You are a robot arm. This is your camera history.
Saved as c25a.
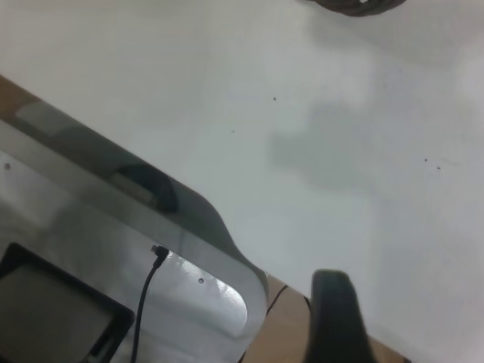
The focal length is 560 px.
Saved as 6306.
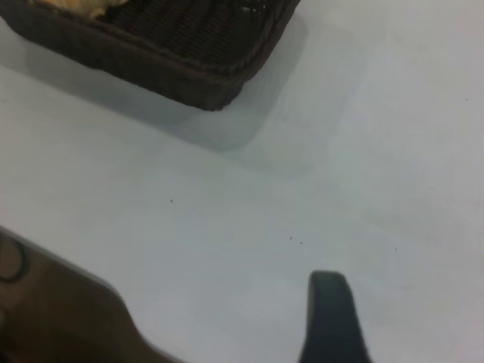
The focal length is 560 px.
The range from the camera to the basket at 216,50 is 55.3 cm.
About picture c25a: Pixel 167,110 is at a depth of 37.9 cm.
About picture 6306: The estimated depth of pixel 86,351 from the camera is 128.2 cm.
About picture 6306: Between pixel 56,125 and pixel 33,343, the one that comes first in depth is pixel 56,125.
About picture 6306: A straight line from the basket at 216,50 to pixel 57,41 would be 15.1 cm long.
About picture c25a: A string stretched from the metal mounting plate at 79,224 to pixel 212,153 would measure 42.3 cm.
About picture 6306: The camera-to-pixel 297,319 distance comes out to 43.1 cm.
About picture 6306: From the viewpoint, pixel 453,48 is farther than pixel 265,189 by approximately 9.9 cm.
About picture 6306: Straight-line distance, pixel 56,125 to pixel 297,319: 27.4 cm.
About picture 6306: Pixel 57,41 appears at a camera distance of 50.4 cm.
